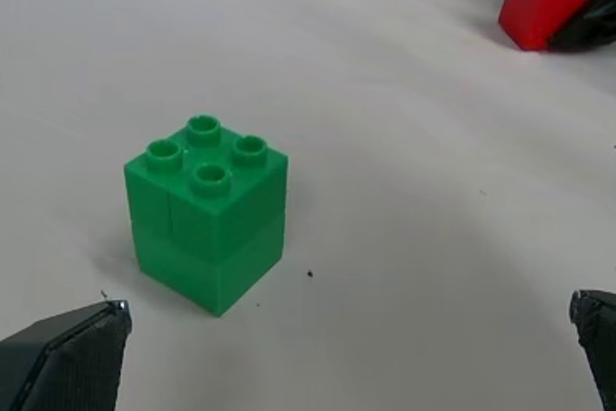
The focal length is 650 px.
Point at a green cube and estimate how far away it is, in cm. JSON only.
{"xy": [207, 211], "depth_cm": 15.6}
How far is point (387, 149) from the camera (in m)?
0.242
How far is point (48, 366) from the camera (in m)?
0.072
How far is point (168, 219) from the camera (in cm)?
16.6
